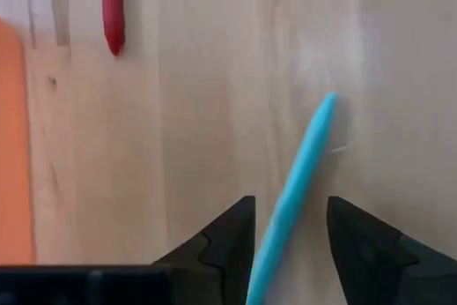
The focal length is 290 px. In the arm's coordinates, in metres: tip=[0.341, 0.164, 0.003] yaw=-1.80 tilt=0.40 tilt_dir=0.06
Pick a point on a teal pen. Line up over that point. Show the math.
Teal pen: pixel (297, 189)
Going straight down, the gripper lands at: (297, 207)
Error right in the picture ≈ 0.000 m
Error up in the picture ≈ 0.008 m
Picture right, in the arm's axes = (cos(yaw), sin(yaw)) = (cos(-1.80), sin(-1.80)) = (-0.227, -0.974)
Picture up, in the arm's axes = (-sin(yaw), cos(yaw)) = (0.974, -0.227)
Move = error right × picture right + error up × picture up = 0.000 × (-0.227, -0.974) + 0.008 × (0.974, -0.227) = (0.008, -0.002) m
Target = tip + move = (0.341, 0.164) + (0.008, -0.002) = (0.349, 0.162) m
Distance to move = √(0.008² + (-0.002)²) = 0.008 m
Lined up already (within 0.02 m)? 0.008 < 0.02, so yes
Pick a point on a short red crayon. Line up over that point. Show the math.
Short red crayon: pixel (114, 26)
Going straight down, the gripper lands at: (297, 207)
Error right in the picture ≈ -0.080 m
Error up in the picture ≈ 0.081 m
Picture right, in the arm's axes = (cos(yaw), sin(yaw)) = (cos(-1.80), sin(-1.80)) = (-0.227, -0.974)
Picture up, in the arm's axes = (-sin(yaw), cos(yaw)) = (0.974, -0.227)
Move = error right × picture right + error up × picture up = -0.080 × (-0.227, -0.974) + 0.081 × (0.974, -0.227) = (0.097, 0.060) m
Target = tip + move = (0.341, 0.164) + (0.097, 0.060) = (0.438, 0.224) m
Distance to move = √(0.097² + 0.060²) = 0.114 m
Lined up already (within 0.02 m)? 0.114 ≥ 0.02, so no
